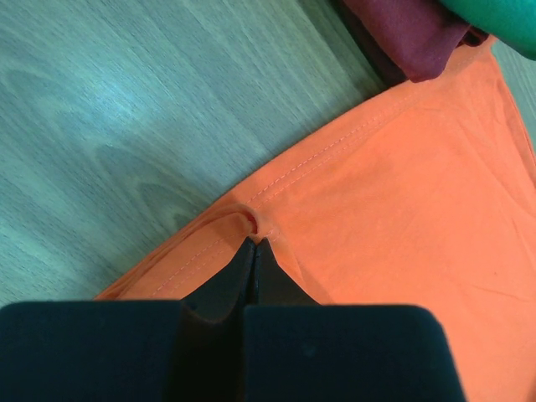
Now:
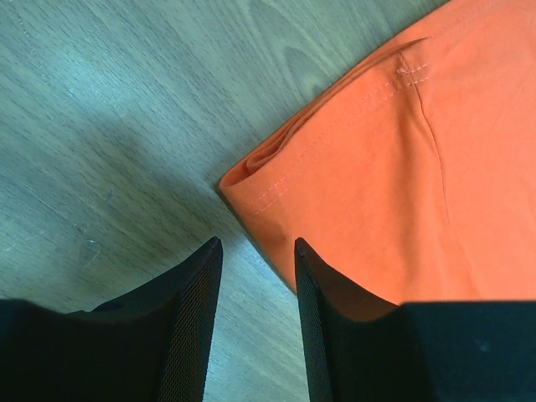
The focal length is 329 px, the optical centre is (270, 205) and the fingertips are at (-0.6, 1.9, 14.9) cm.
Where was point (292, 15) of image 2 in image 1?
[146, 153]
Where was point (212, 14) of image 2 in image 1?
[55, 166]
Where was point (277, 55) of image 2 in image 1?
[131, 192]
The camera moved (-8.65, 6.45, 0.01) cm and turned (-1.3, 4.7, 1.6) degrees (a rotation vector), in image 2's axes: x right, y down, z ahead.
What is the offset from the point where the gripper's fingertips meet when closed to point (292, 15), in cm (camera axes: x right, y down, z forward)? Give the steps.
Match in image 1: (146, 153)
Lens distortion: small
Without the rotation = (146, 153) rotated by (1.3, -4.7, -1.6) degrees = (112, 147)
Shift in x = 112 − 292 = -180 px
Pixels from centre = 112 − 270 = -158 px
Depth = (focal length × move right − pixels from centre × move ahead) / shift = (329 × (-8.65) − (-158) × 0.01) / (-180) = (-2845.85 − (-1.58)) / (-180) = -2844.27 / (-180) = 15.8 cm
Right of the camera = (x − centre x) × depth / focal length = (292 − 270) × 15.8 / 329 = 1.1 cm
Down from the camera = (y − centre y) × depth / focal length = (15 − 205) × 15.8 / 329 = -9.1 cm
Offset = (right, down, depth) − fingertips = (1.1, -9.1, 15.8) − (-0.6, 1.9, 14.9) = (1.7, -11.0, 0.9) cm
Between the fingers? no
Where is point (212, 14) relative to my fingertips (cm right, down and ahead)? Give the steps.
Match in image 1: (55, 166)
Lens distortion: small
Without the rotation = (55, 166) rotated by (1.3, -4.7, -1.6) degrees = (12, 163)
Shift in x = 12 − 212 = -200 px
Pixels from centre = 12 − 270 = -258 px
Depth = (focal length × move right − pixels from centre × move ahead) / shift = (329 × (-8.65) − (-258) × 0.01) / (-200) = (-2845.85 − (-2.58)) / (-200) = -2843.27 / (-200) = 14.2 cm
Right of the camera = (x − centre x) × depth / focal length = (212 − 270) × 14.2 / 329 = -2.5 cm
Down from the camera = (y − centre y) × depth / focal length = (14 − 205) × 14.2 / 329 = -8.2 cm
Offset = (right, down, depth) − fingertips = (-2.5, -8.2, 14.2) − (-0.6, 1.9, 14.9) = (-1.9, -10.1, -0.7) cm
Between the fingers? no
